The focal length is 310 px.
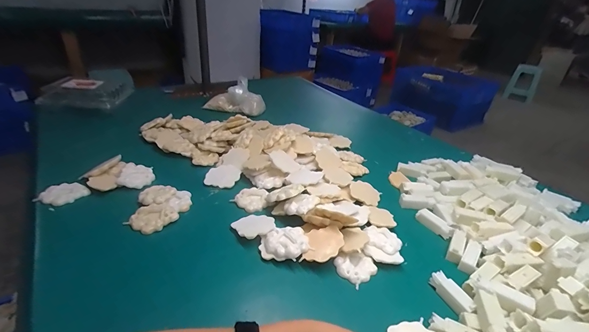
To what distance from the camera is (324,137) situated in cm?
79.7

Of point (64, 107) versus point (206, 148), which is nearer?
point (206, 148)

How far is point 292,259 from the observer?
0.429 m

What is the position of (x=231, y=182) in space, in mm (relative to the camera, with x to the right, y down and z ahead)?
(-121, 32, 594)

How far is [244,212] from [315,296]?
0.614ft

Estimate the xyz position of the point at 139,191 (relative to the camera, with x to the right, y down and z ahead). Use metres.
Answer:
(-0.276, 0.045, 0.556)

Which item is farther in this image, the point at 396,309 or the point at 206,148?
the point at 206,148

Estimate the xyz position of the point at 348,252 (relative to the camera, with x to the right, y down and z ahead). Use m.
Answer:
(0.077, 0.122, 0.441)

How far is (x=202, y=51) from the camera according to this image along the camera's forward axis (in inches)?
39.89

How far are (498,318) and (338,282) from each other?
184 millimetres

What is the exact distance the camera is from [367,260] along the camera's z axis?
447mm

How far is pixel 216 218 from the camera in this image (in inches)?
19.80

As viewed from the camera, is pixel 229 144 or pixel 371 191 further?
pixel 229 144

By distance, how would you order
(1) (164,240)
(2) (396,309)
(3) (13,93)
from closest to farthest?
(2) (396,309), (1) (164,240), (3) (13,93)

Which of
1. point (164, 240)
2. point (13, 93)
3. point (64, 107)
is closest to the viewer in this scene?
point (164, 240)

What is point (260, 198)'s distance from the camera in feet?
1.795

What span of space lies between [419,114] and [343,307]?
8.122ft

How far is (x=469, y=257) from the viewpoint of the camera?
0.449 meters

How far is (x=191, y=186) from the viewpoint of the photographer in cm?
58.2

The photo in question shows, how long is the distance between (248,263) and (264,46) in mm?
2476

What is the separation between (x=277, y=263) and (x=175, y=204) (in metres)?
0.208

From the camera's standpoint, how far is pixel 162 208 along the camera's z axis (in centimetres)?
49.3

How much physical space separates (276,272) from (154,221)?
0.657ft
